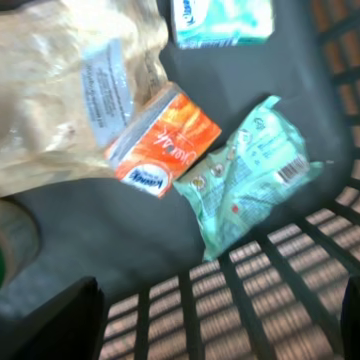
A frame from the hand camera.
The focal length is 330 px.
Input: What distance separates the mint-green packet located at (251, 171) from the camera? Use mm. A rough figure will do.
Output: 262
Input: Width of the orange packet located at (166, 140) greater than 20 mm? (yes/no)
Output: Yes.
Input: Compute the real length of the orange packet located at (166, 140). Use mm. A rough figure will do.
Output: 76
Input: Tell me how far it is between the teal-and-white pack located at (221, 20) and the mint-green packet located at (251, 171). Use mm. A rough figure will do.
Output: 117
